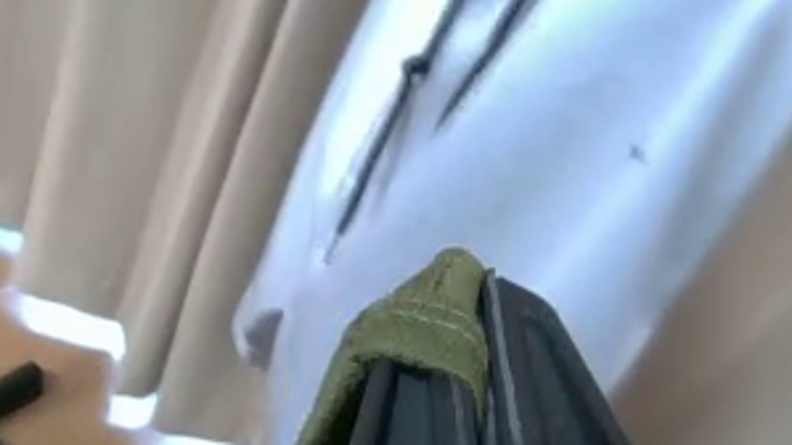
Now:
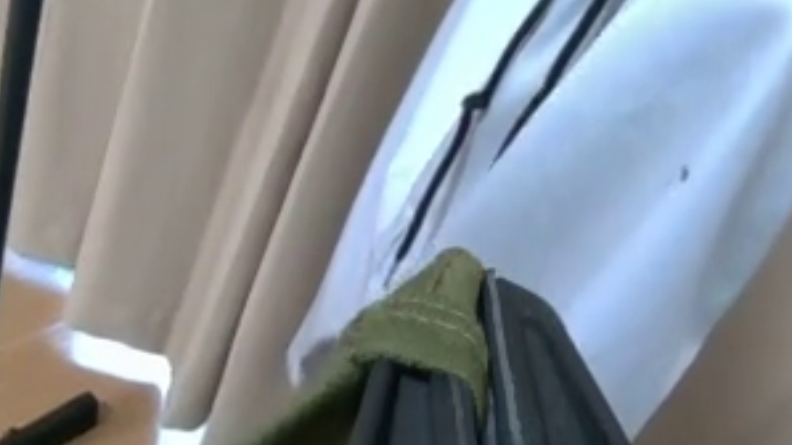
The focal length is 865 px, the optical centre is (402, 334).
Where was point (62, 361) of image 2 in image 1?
[12, 327]
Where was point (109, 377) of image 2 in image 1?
[61, 344]
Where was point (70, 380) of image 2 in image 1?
[19, 346]
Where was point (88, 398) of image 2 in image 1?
[32, 367]
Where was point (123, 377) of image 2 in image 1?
[75, 344]
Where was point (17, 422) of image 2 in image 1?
out of view
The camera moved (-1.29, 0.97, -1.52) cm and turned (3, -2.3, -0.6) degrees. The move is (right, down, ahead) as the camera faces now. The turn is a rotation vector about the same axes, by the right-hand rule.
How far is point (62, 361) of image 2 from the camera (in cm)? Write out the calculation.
In image 1: (12, 327)
Lens distortion: small
Corrected for the turn = (12, 327) rotated by (-3, 2.3, 0.6) degrees = (53, 368)
Parallax in x = 53 - 62 = -9 px, too small to triangulate
Depth ≈ 111.8 cm
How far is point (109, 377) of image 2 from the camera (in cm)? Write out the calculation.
In image 1: (61, 344)
Lens distortion: small
Corrected for the turn = (61, 344) rotated by (-3, 2.3, 0.6) degrees = (100, 386)
Parallax in x = 100 - 109 = -9 px, too small to triangulate
Depth ≈ 113.2 cm
